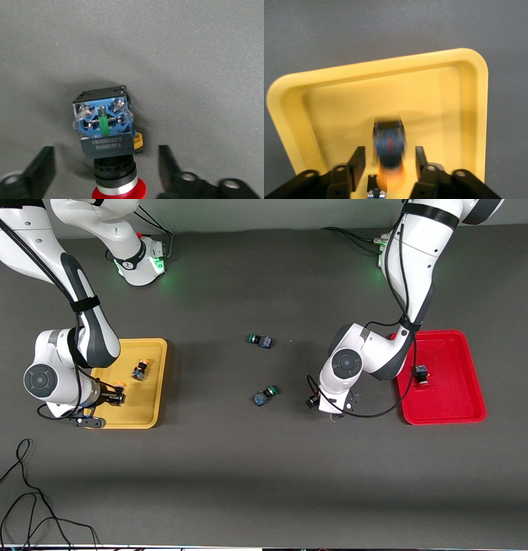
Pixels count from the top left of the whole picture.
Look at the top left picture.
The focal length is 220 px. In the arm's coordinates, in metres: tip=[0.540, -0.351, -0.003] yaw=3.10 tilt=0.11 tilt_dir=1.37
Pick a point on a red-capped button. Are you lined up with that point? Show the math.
Red-capped button: at (104, 135)
Going straight down, the gripper lands at: (107, 162)
Offset right in the picture ~ 0.002 m
Offset up in the picture ~ 0.035 m
Picture right, in the arm's axes = (cos(yaw), sin(yaw)) = (cos(3.10), sin(3.10)) = (-0.999, 0.042)
Picture up, in the arm's axes = (-sin(yaw), cos(yaw)) = (-0.042, -0.999)
Move = offset right * picture right + offset up * picture up = 0.002 * (-0.999, 0.042) + 0.035 * (-0.042, -0.999) = (-0.003, -0.035) m
Goal = tip + move = (0.540, -0.351) + (-0.003, -0.035) = (0.537, -0.386) m
Length of the move = sqrt((-0.003)**2 + (-0.035)**2) = 0.035 m
Lined up (within 0.02 m)? 0.035 >= 0.02, so no
